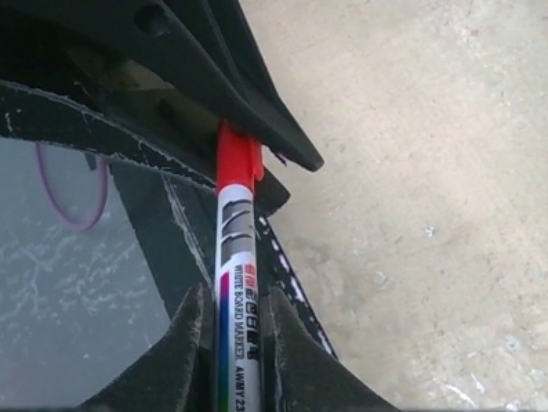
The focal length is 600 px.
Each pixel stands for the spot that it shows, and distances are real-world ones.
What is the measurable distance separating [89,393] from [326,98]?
319 millimetres

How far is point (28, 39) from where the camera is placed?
0.510 ft

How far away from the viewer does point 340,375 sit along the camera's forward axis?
10.1cm

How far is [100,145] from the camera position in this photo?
17.4cm

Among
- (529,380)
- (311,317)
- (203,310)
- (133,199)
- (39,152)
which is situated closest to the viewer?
(203,310)

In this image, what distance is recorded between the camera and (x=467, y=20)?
384 millimetres

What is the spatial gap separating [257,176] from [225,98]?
2.6 centimetres

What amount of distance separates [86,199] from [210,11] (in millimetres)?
381

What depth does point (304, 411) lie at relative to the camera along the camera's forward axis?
8.4 centimetres

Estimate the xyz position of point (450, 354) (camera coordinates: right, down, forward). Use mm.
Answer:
(108, 91, 368)

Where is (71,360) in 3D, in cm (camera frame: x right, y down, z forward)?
(-18.2, 13.7, 52.1)

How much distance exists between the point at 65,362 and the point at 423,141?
14.25 inches

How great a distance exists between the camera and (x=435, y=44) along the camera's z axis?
39.3 cm

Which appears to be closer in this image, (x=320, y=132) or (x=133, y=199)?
(x=320, y=132)

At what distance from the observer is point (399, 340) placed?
1.261 feet

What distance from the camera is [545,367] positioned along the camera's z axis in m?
0.34

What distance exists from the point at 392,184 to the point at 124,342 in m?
0.26

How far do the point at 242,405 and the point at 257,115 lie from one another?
99 mm

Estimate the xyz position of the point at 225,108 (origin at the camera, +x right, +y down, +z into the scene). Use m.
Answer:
(-0.014, -0.028, 0.177)

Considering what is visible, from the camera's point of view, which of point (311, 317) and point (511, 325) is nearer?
point (511, 325)

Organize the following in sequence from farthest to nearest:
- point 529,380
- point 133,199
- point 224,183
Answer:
point 133,199, point 529,380, point 224,183

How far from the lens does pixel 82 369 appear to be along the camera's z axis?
0.51 meters
